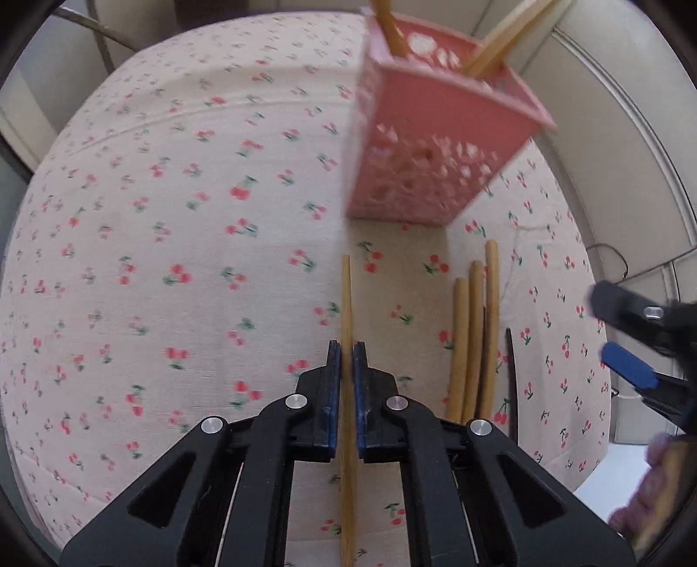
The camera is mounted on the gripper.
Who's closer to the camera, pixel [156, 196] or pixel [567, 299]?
pixel [156, 196]
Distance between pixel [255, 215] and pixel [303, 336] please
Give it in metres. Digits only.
0.072
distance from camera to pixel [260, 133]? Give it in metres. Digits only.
0.159
